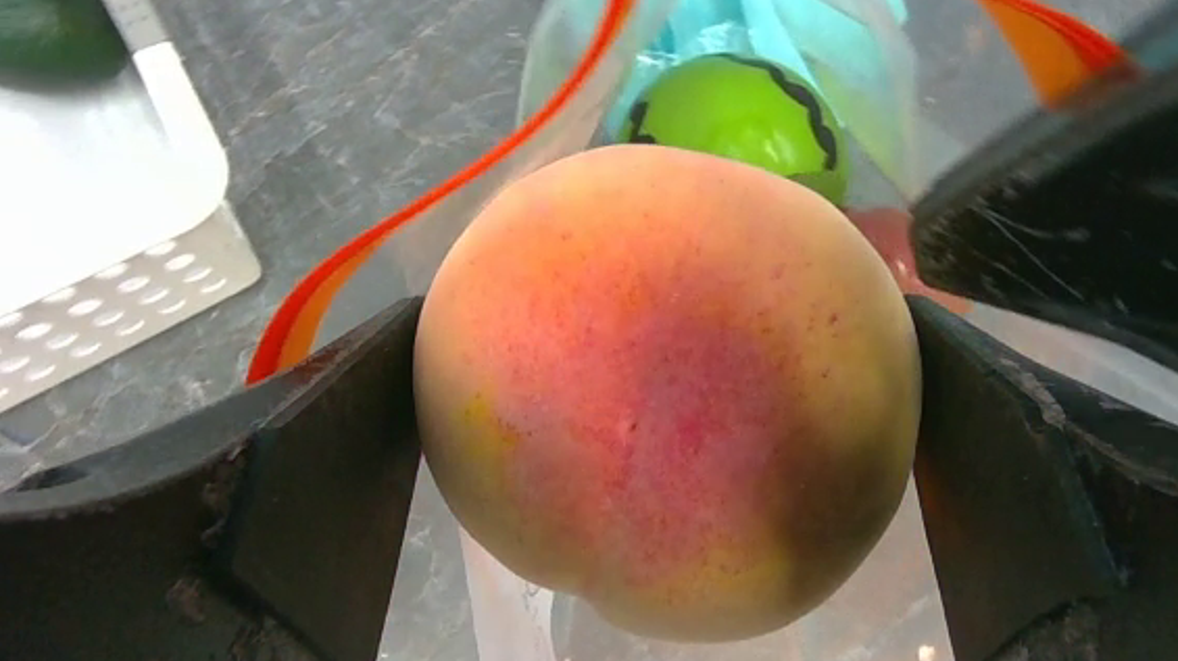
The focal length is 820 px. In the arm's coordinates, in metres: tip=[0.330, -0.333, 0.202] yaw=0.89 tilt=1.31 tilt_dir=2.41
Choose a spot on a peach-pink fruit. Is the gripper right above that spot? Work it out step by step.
Peach-pink fruit: at (668, 390)
Where the gripper would land: (665, 316)
Error right in the picture ~ -0.006 m
Error up in the picture ~ -0.023 m
Picture right, in the arm's axes = (cos(yaw), sin(yaw)) = (cos(0.89), sin(0.89)) = (0.629, 0.777)
Picture up, in the arm's axes = (-sin(yaw), cos(yaw)) = (-0.777, 0.629)
Move = error right * picture right + error up * picture up = -0.006 * (0.629, 0.777) + (-0.023) * (-0.777, 0.629) = (0.014, -0.019) m
Goal = tip + move = (0.330, -0.333) + (0.014, -0.019) = (0.344, -0.352) m
Distance to move = sqrt(0.014**2 + (-0.019)**2) = 0.024 m
Lined up (within 0.02 m)? 0.024 >= 0.02, so no
